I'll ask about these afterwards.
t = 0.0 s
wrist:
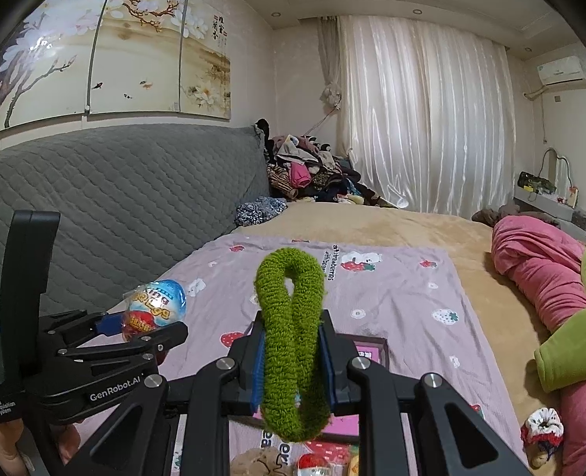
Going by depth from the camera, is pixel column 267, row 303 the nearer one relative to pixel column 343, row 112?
yes
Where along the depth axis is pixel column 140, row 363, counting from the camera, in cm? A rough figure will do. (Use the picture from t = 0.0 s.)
10 cm
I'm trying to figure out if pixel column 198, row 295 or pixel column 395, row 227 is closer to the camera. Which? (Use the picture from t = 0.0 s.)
pixel column 198, row 295
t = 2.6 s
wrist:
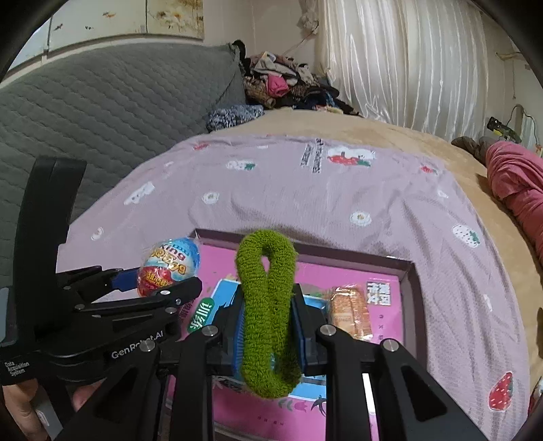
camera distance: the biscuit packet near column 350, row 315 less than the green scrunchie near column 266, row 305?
no
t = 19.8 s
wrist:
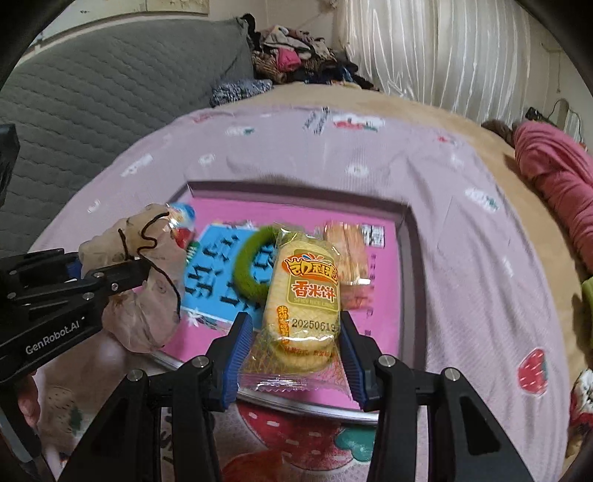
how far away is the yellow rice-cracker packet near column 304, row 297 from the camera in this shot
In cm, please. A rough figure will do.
11 cm
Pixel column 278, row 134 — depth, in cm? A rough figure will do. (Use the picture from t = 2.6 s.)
74 cm
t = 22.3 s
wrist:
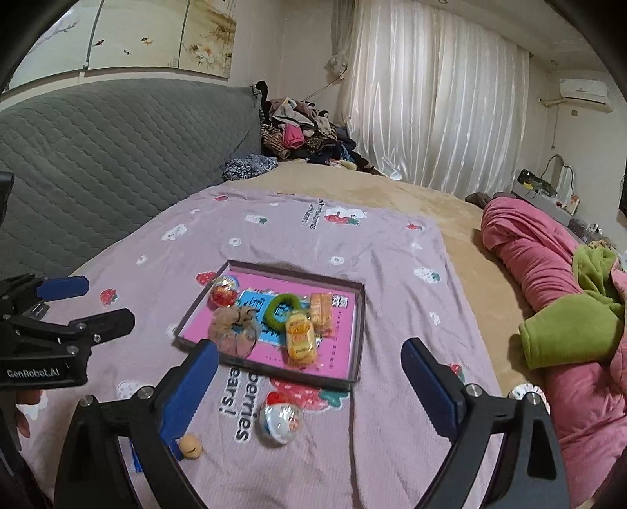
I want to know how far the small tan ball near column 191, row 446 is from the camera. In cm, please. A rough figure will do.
21 cm
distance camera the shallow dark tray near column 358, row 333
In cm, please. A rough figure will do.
41 cm
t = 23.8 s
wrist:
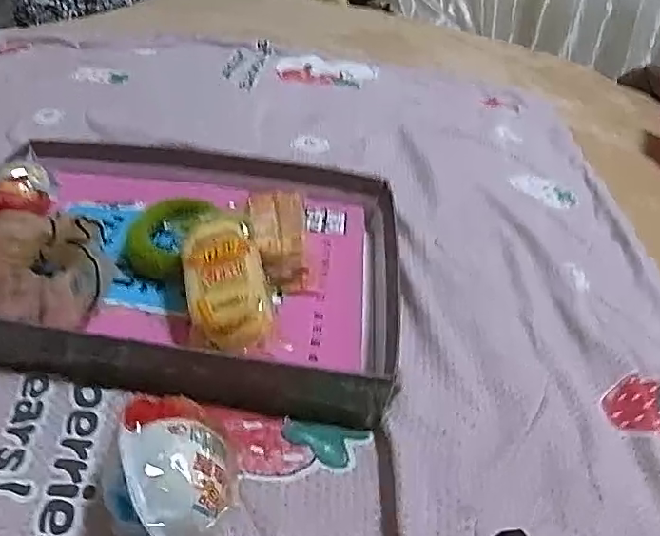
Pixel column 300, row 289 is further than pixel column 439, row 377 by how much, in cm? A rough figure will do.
5 cm
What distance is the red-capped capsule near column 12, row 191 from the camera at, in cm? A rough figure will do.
35 cm
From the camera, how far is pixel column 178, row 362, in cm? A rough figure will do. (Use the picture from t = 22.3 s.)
33 cm
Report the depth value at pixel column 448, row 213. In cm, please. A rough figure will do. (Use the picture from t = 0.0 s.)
230 cm
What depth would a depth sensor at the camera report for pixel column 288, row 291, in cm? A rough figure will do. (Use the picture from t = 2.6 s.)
10 cm
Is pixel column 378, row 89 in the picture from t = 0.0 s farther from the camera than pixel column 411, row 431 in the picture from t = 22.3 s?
yes
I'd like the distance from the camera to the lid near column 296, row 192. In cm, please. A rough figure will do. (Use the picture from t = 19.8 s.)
27 cm
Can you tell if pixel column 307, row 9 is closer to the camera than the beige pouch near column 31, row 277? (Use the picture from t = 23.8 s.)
no
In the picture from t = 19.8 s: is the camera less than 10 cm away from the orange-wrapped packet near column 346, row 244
no
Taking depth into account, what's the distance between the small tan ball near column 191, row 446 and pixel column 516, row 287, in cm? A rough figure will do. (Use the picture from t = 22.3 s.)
91 cm
